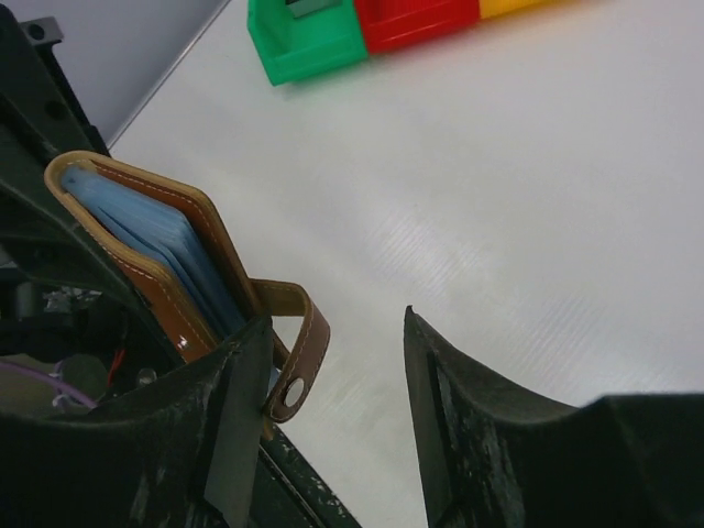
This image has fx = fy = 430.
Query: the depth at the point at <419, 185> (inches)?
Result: 17.5 inches
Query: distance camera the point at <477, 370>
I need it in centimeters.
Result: 9.4 centimeters
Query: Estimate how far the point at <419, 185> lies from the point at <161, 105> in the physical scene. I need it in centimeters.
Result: 40.7 centimeters
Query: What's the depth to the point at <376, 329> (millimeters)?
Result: 422 millimeters
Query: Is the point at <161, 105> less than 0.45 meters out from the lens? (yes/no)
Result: no
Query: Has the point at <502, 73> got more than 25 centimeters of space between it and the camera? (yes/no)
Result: yes
